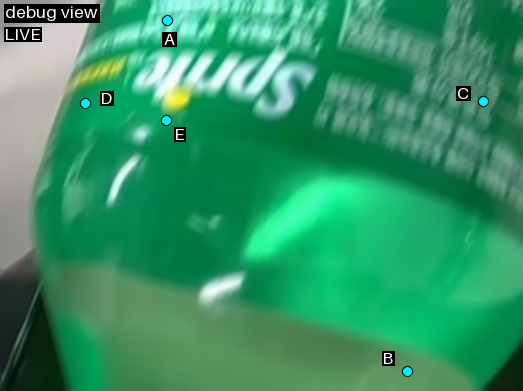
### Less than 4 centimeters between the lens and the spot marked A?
nope

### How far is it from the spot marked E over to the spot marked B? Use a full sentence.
As the crow flies, the spot marked E to the spot marked B is 3 centimeters.

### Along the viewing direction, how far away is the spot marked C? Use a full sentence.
From the look of it, the spot marked C is 6 centimeters from the camera.

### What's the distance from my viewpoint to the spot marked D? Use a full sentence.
The z-distance from the camera to the spot marked D is 6 centimeters.

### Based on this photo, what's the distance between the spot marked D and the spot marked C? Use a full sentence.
The spot marked D and the spot marked C sit about 4 centimeters from each other.

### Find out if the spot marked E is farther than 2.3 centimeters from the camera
yep

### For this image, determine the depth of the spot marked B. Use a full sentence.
The distance from the camera to the spot marked B is 6 centimeters.

